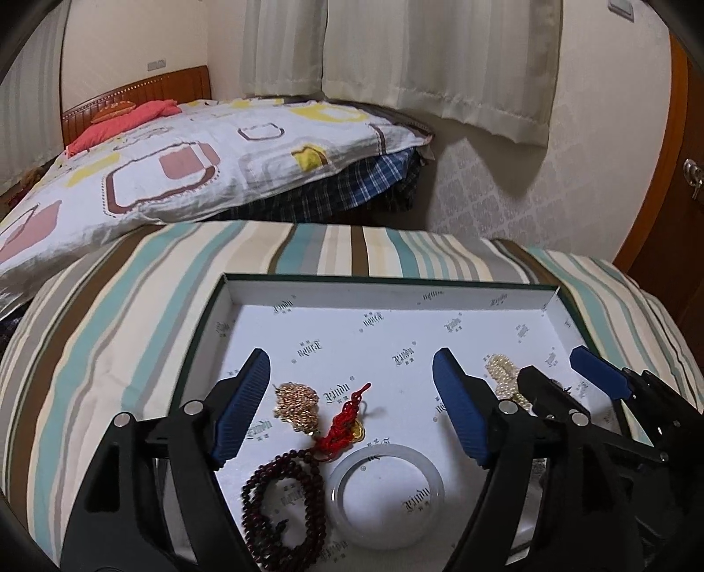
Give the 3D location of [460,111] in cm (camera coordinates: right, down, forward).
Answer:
(32.1, -51.0, 64.1)

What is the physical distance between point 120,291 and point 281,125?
59.4 centimetres

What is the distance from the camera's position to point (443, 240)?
0.36m

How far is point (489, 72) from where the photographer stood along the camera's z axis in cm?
47.5

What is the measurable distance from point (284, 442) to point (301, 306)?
115mm

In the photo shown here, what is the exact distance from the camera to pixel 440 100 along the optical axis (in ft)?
2.10

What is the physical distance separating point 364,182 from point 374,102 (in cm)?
33.7

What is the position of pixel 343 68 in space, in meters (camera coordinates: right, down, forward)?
(-0.031, -0.799, 0.773)

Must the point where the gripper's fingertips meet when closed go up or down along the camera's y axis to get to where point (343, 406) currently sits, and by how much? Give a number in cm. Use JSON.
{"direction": "down", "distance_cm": 4.6}

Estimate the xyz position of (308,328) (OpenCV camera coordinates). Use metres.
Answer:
(-0.034, 0.035, 0.211)

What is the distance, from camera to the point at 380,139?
667mm

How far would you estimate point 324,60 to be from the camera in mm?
826

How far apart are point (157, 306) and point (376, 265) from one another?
0.22 meters

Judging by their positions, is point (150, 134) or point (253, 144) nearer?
point (253, 144)

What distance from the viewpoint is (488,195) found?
750 mm

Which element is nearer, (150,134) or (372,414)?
(372,414)

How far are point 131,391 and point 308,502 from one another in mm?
155

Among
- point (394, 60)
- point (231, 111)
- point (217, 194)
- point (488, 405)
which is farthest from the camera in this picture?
point (231, 111)

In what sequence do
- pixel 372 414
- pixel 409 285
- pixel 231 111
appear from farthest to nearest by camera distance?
pixel 231 111, pixel 409 285, pixel 372 414

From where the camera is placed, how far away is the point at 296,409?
0.16m

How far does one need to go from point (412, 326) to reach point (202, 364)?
0.541 feet

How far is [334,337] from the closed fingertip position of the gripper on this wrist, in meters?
0.08

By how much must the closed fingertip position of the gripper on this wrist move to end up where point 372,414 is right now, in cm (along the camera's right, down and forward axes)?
(1.4, 5.1, 3.3)

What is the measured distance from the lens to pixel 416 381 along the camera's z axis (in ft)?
0.60

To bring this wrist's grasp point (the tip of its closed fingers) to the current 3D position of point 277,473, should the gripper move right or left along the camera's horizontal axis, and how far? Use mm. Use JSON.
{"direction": "left", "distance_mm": 42}

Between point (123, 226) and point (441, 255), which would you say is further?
point (123, 226)

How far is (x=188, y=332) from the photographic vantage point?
19.5 centimetres
